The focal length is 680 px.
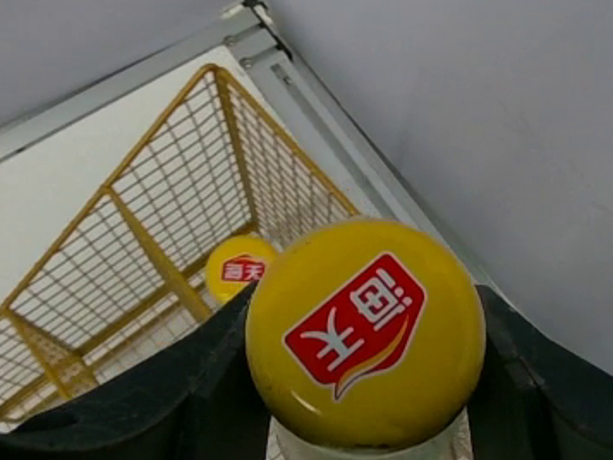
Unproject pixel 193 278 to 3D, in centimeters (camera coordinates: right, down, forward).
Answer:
(-8.3, 3.6, 51.4)

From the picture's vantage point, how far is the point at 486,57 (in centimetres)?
39.1

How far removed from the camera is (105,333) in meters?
0.486

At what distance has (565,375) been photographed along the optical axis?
0.290 feet

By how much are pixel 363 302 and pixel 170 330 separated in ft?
1.414

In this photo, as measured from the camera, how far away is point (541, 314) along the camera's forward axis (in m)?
0.519

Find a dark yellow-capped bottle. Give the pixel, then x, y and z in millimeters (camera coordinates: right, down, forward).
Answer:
(366,326), at (9, 14, 99)

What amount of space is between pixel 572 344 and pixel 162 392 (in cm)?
47.4

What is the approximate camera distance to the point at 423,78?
1.544 feet

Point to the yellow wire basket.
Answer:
[143,242]

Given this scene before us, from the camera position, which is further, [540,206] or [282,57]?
[282,57]

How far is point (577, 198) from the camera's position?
39.4 centimetres

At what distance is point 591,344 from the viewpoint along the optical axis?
47.8 centimetres

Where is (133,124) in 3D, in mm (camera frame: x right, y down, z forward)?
(-145, -89, 582)

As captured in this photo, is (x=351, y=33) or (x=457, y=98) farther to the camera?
(x=351, y=33)

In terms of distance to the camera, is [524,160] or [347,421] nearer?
[347,421]

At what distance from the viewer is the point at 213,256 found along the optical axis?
29.9 centimetres

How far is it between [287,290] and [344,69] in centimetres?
49.2

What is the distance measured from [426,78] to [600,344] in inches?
8.90
